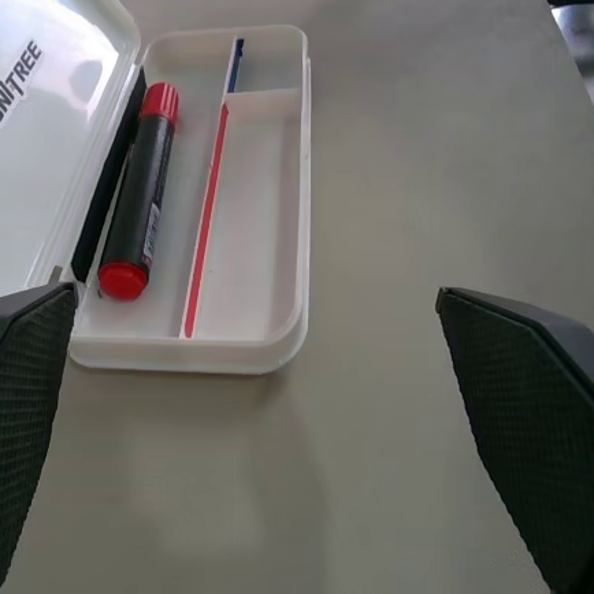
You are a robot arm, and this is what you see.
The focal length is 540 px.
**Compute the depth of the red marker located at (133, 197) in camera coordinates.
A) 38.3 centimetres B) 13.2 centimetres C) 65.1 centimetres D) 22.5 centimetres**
D

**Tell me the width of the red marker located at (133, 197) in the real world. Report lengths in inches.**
0.7 inches

